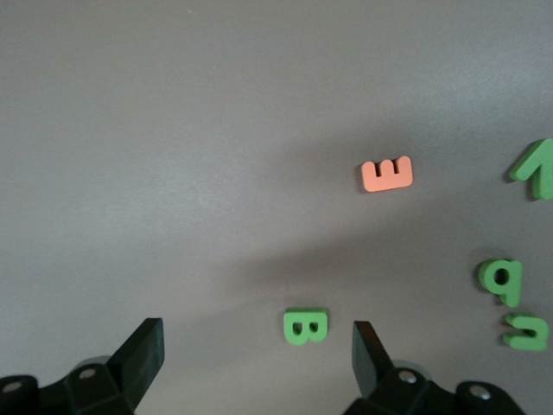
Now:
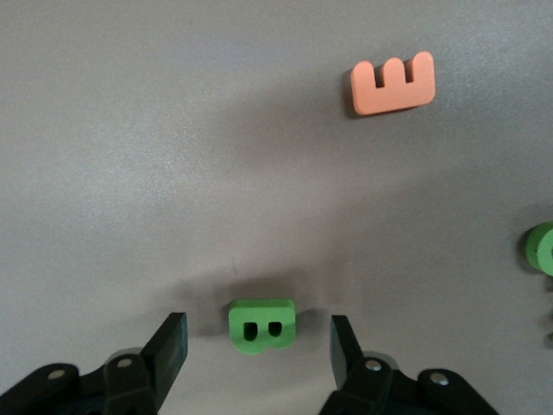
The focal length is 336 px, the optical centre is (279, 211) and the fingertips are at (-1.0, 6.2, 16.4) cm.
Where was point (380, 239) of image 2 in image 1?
[382, 268]
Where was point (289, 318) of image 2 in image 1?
[323, 320]
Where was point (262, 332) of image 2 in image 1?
[305, 329]
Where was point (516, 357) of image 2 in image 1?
[479, 352]
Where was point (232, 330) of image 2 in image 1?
[285, 328]
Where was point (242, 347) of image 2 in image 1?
[292, 339]
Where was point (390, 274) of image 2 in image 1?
[390, 292]
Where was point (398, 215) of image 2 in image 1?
[393, 253]
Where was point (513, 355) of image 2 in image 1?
[477, 351]
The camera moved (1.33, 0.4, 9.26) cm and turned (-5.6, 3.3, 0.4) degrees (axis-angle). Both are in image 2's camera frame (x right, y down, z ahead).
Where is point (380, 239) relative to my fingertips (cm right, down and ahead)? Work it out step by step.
In image 1: (382, 268)
Lens distortion: small
Without the rotation = (382, 268) rotated by (5.6, -3.3, -0.4) degrees = (360, 233)
Disparity in x = 360 - 380 = -20 px
Pixels from centre = 360 - 279 = 81 px
Depth = (focal length * move right - pixels from centre * move ahead) / disparity = (336 * 1.33 - 81 * 9.26) / (-20) = (446.88 - 750.06) / (-20) = -303.18 / (-20) = 15.2 cm
Right of the camera = (x - centre x) * depth / focal length = (380 - 279) * 15.2 / 336 = 4.6 cm
Down from the camera = (y - centre y) * depth / focal length = (239 - 211) * 15.2 / 336 = 1.3 cm
Offset = (right, down, depth) - fingertips = (4.6, 1.3, 15.2) - (-1.0, 6.2, 16.4) = (5.6, -4.9, -1.2) cm
Is that point where the fingertips would close? no
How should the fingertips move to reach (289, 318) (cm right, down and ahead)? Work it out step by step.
In image 1: (323, 320)
Lens distortion: small
Without the rotation = (323, 320) rotated by (5.6, -3.3, -0.4) degrees = (303, 284)
Disparity in y = 284 - 318 = -34 px
Pixels from centre = 284 - 211 = 73 px
Depth = (focal length * move down - pixels from centre * move ahead) / disparity = (336 * 0.4 - 73 * 9.26) / (-34) = (134.4 - 675.98) / (-34) = -541.58 / (-34) = 15.9 cm
Right of the camera = (x - centre x) * depth / focal length = (289 - 279) * 15.9 / 336 = 0.5 cm
Down from the camera = (y - centre y) * depth / focal length = (318 - 211) * 15.9 / 336 = 5.1 cm
Offset = (right, down, depth) - fingertips = (0.5, 5.1, 15.9) - (-1.0, 6.2, 16.4) = (1.5, -1.1, -0.5) cm
Is that point where the fingertips would close? maybe
